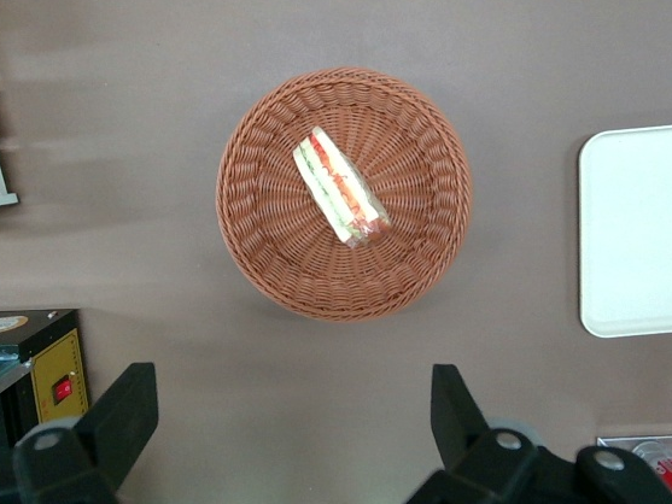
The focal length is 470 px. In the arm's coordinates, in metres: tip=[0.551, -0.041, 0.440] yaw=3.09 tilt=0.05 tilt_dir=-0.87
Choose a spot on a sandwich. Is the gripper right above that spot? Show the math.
Sandwich: at (357, 217)
Going straight down, the gripper lands at: (333, 218)
Offset right in the image ≈ 0.027 m
Offset up in the image ≈ 0.015 m
Image right, in the arm's axes = (cos(yaw), sin(yaw)) = (cos(3.09), sin(3.09)) = (-0.999, 0.052)
Image up, in the arm's axes = (-sin(yaw), cos(yaw)) = (-0.052, -0.999)
Move = offset right × image right + offset up × image up = 0.027 × (-0.999, 0.052) + 0.015 × (-0.052, -0.999) = (-0.028, -0.014) m
Target = tip + move = (0.551, -0.041) + (-0.028, -0.014) = (0.523, -0.055) m
Length of the move = √((-0.028)² + (-0.014)²) = 0.031 m
Lined up (within 0.02 m)? 0.031 ≥ 0.02, so no
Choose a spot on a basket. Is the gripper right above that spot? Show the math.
Basket: at (386, 127)
Going straight down, the gripper lands at: (333, 218)
Offset right in the image ≈ 0.065 m
Offset up in the image ≈ 0.113 m
Image right, in the arm's axes = (cos(yaw), sin(yaw)) = (cos(3.09), sin(3.09)) = (-0.999, 0.052)
Image up, in the arm's axes = (-sin(yaw), cos(yaw)) = (-0.052, -0.999)
Move = offset right × image right + offset up × image up = 0.065 × (-0.999, 0.052) + 0.113 × (-0.052, -0.999) = (-0.071, -0.110) m
Target = tip + move = (0.551, -0.041) + (-0.071, -0.110) = (0.480, -0.151) m
Length of the move = √((-0.071)² + (-0.110)²) = 0.131 m
Lined up (within 0.02 m)? 0.131 ≥ 0.02, so no
